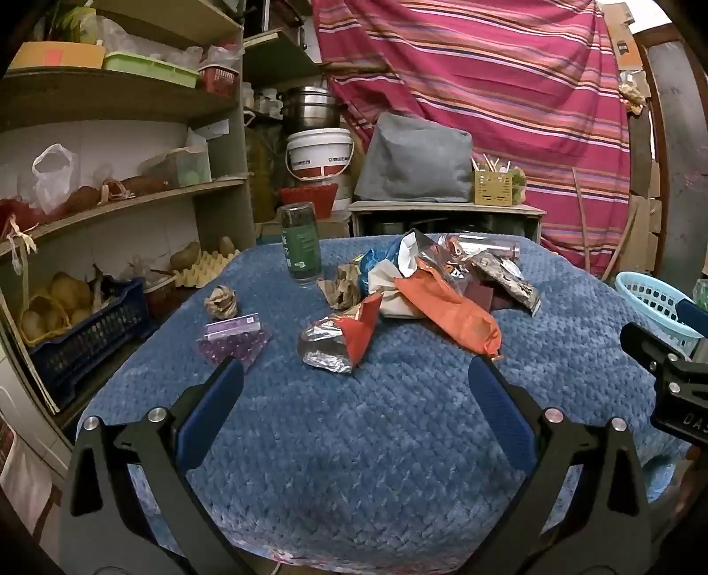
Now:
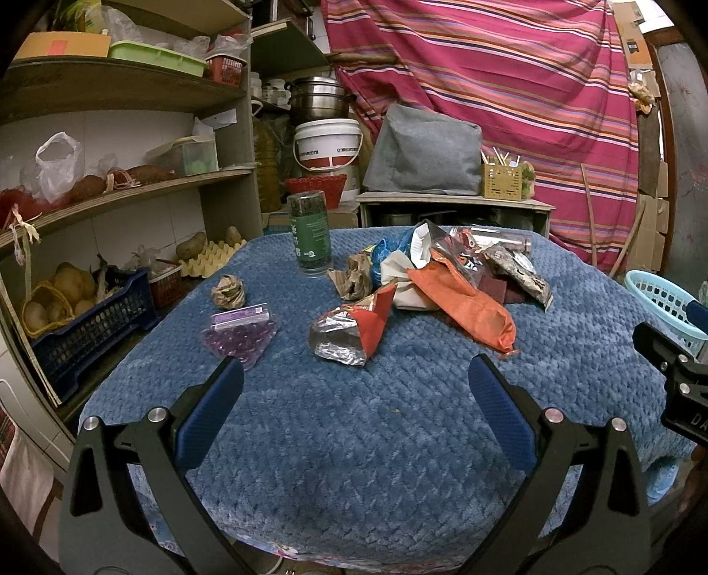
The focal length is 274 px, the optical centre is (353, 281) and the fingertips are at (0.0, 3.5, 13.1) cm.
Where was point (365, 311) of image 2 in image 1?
[351, 320]
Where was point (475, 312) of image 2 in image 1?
[461, 319]
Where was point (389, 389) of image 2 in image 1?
[375, 395]
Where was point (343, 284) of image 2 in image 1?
[332, 293]
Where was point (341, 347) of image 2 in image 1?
[329, 355]
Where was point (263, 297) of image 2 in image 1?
[254, 307]
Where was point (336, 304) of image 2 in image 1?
[326, 313]
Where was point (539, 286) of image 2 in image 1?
[526, 292]
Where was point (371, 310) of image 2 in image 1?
[357, 319]
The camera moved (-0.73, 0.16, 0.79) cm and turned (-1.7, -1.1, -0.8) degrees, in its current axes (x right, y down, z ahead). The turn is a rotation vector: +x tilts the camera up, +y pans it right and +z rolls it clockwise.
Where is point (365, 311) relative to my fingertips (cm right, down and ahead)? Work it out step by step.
In image 1: (351, 320)
Lens distortion: small
Without the rotation = (351, 320) rotated by (1.7, 1.1, 0.8) degrees = (356, 312)
Shift in x = 356 - 365 = -9 px, too small to triangulate
Depth ≈ 22.1 cm
Right of the camera = (x - centre x) * depth / focal length = (365 - 353) * 22.1 / 274 = 1.0 cm
Down from the camera = (y - centre y) * depth / focal length = (311 - 281) * 22.1 / 274 = 2.4 cm
Offset = (right, down, depth) - fingertips = (1.0, 2.4, 22.1) - (0.0, 3.5, 13.1) = (1.0, -1.1, 9.0) cm
Would closing now pinch that exact spot? no
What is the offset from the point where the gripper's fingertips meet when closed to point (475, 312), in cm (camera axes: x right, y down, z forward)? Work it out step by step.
In image 1: (461, 319)
Lens distortion: small
Without the rotation = (461, 319) rotated by (1.7, 1.1, 0.8) degrees = (466, 313)
Shift in x = 466 - 475 = -9 px, too small to triangulate
Depth ≈ 24.8 cm
Right of the camera ≈ 11.9 cm
Down from the camera ≈ 3.0 cm
Offset = (right, down, depth) - fingertips = (11.9, 3.0, 24.8) - (0.0, 3.5, 13.1) = (11.9, -0.5, 11.7) cm
Would closing now pinch that exact spot? no
